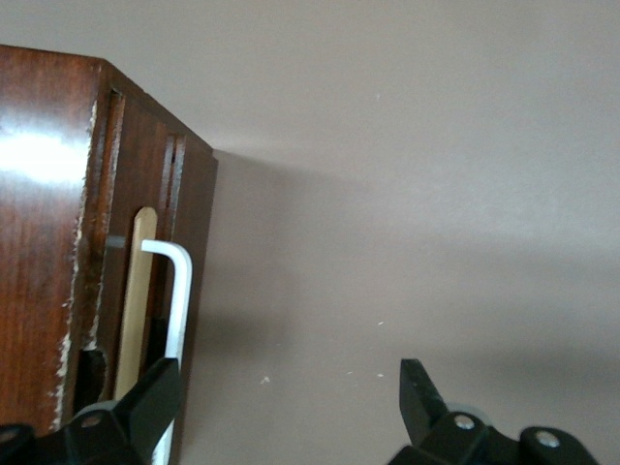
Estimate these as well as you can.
Follow the gripper's pointing line: does it get within 3.3 centimetres of the handle bar at pixel <179, 300>?
No.
Forward distance along the gripper's pointing direction, fingertips to the handle bar at pixel <179, 300>?
8.3 centimetres.
